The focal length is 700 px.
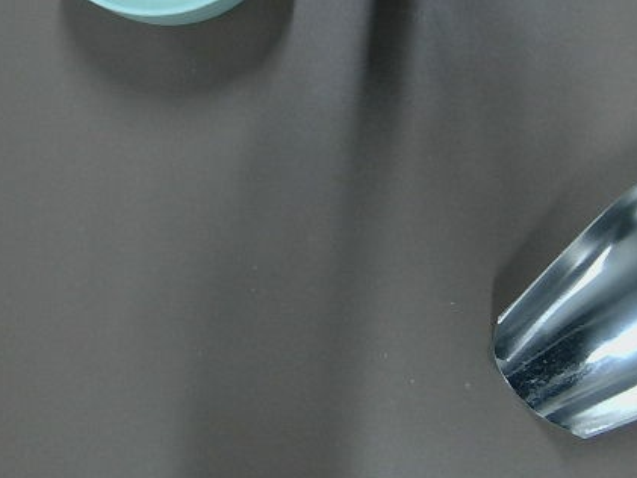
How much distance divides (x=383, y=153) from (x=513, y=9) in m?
0.104

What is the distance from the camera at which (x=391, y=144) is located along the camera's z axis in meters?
0.373

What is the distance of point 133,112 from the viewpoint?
0.387m

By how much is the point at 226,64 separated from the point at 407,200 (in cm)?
12.6

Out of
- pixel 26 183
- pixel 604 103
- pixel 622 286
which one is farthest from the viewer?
pixel 26 183

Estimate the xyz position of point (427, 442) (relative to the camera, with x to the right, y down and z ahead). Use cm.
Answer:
(5.5, 10.3, 35.9)

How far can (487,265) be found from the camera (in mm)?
364

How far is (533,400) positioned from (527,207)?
0.097m

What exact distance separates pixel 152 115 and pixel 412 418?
8.44 inches

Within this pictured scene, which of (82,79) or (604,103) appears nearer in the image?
(604,103)

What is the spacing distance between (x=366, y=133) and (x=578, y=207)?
116 mm

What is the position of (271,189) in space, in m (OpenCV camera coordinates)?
(-0.025, -0.027, 0.377)

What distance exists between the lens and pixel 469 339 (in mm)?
361

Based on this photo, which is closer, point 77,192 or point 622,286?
point 622,286

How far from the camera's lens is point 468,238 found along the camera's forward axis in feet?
1.199

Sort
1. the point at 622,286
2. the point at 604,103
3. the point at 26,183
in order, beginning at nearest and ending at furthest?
the point at 622,286 → the point at 604,103 → the point at 26,183

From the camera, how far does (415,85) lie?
37.4 cm

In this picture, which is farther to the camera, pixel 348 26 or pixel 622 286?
pixel 348 26

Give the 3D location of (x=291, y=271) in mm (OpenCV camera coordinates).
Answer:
(-14, 17, 372)

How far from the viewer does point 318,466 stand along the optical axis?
0.363 m

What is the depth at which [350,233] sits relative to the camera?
37.1 cm

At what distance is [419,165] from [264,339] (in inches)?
4.86

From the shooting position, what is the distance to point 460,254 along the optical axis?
0.365m
